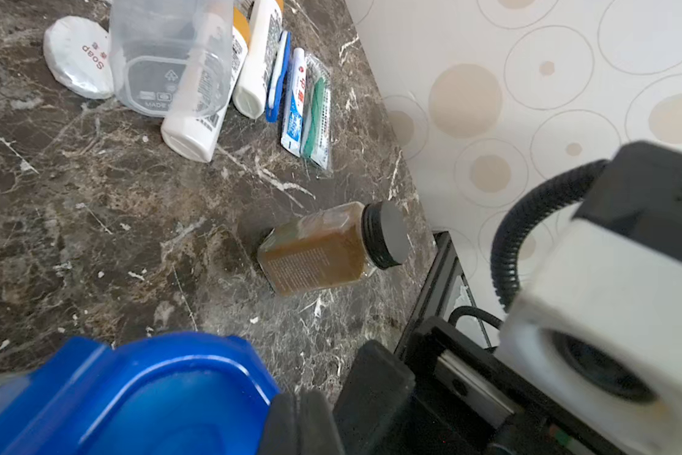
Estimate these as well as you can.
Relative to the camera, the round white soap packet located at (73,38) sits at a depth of 23.4 centimeters.
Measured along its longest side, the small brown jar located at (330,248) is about 11.1 centimeters.
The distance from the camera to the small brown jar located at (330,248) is 28.2 centimeters.
